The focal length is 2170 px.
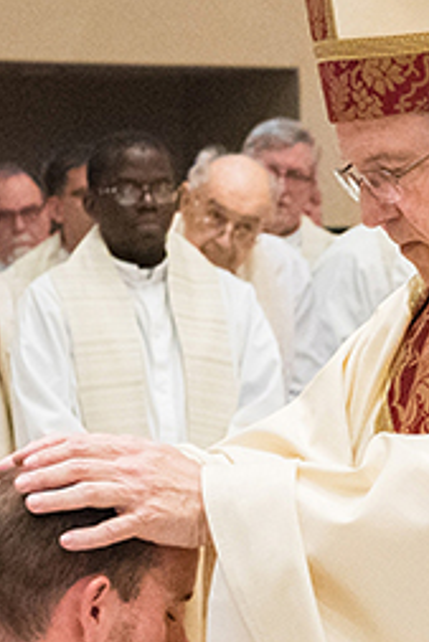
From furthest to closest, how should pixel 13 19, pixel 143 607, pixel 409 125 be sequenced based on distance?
pixel 13 19 > pixel 409 125 > pixel 143 607

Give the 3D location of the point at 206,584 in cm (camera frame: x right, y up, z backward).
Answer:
(-1, -34, -277)

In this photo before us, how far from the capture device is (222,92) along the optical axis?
1415cm

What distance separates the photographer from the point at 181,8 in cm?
1311

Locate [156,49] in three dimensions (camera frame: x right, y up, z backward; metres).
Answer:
(-0.34, 1.61, -13.06)

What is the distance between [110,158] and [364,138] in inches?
149

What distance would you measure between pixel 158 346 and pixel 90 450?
4125 millimetres

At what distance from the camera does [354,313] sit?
8156 mm

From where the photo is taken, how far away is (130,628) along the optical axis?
2.44 metres

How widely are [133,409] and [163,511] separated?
13.1ft

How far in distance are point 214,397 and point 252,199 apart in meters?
1.52

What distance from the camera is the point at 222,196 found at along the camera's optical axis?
7.96 metres

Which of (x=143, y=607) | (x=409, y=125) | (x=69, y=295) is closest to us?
(x=143, y=607)

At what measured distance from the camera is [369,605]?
264cm

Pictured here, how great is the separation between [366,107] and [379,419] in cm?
47

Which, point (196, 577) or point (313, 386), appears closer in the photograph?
point (196, 577)

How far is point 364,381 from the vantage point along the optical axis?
3190mm

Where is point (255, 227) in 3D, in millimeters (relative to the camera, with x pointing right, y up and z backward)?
(150, 345, -8022)

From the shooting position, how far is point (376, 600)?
8.66 ft

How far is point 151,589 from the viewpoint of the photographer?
2.50 meters

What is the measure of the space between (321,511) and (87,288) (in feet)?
13.5

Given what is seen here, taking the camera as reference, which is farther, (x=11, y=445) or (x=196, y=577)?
(x=11, y=445)

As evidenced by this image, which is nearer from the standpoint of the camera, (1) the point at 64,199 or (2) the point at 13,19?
(1) the point at 64,199
